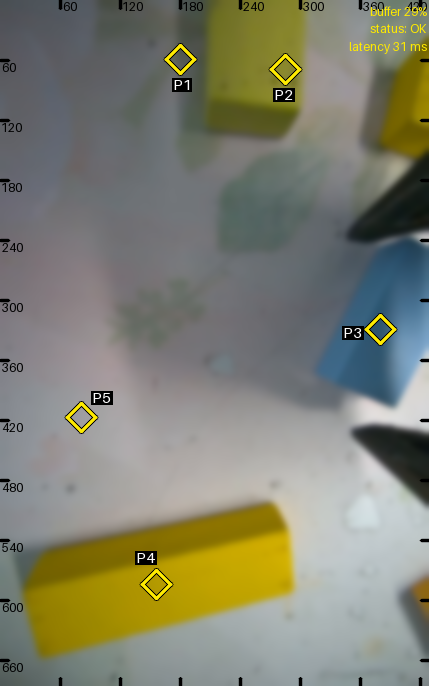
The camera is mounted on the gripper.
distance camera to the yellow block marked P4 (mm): 89
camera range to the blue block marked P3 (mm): 91
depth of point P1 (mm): 84
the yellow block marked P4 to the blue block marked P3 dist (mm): 123
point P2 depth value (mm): 77
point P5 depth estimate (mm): 93
